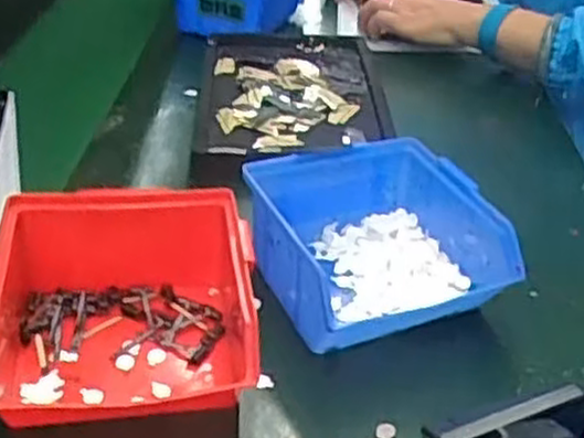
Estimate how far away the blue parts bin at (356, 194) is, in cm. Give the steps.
Opposite edges: (265, 282), (504, 215)
Real span ≈ 14.8 cm
Span in pixels = √((504 - 265)² + (282 - 215)²) = 248 px
Focal length ≈ 830 px
Depth = focal length × real span / span in pixels = 830 × 14.8 / 248 = 49.5 cm
